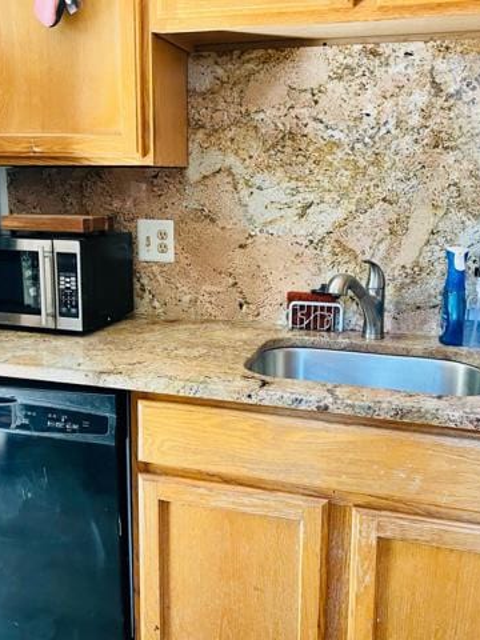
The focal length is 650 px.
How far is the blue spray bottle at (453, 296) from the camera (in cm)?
162.3
